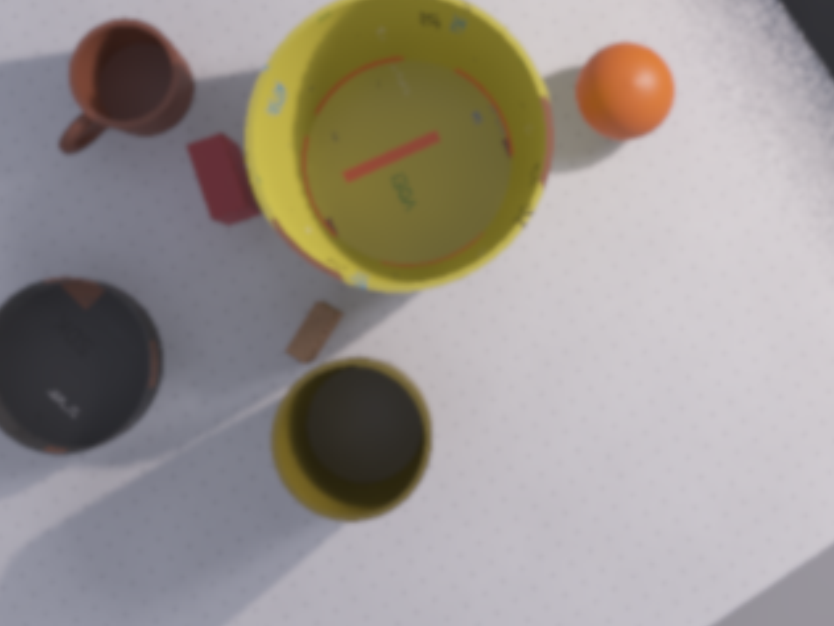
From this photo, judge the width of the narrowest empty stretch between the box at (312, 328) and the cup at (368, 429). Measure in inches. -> 0.3
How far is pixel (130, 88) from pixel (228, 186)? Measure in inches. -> 4.8
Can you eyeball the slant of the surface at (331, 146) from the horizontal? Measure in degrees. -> 0
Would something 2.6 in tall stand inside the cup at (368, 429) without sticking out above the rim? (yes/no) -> yes
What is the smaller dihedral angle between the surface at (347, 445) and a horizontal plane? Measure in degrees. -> 0
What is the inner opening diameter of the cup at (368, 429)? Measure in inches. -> 3.4
